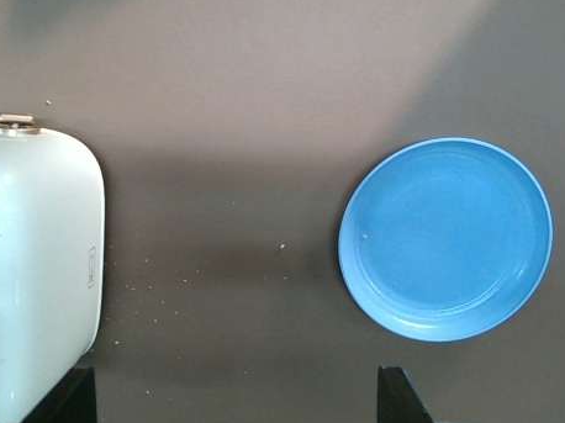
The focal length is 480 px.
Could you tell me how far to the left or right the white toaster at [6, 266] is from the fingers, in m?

Left by 0.157 metres.

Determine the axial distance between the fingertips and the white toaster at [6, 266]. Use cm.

14.1 centimetres.

